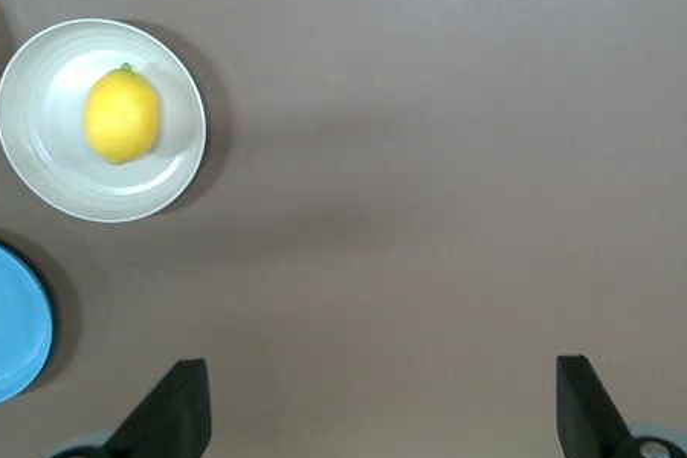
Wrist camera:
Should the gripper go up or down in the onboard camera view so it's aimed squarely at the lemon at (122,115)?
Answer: Up.
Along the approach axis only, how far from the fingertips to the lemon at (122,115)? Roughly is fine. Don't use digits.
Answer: Thirty-seven centimetres.
